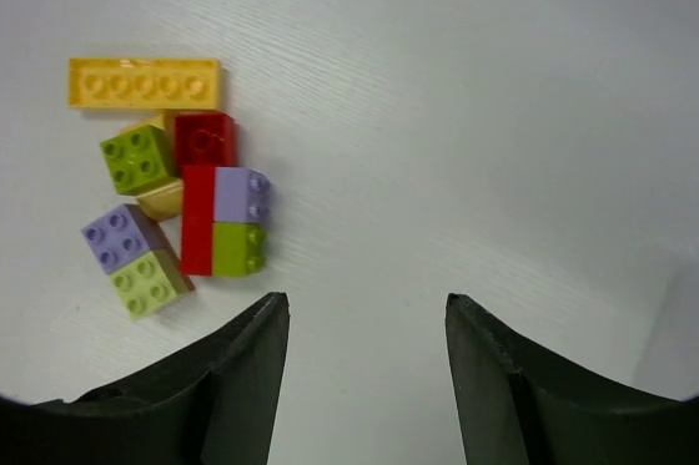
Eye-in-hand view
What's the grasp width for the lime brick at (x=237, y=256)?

1.1 inches

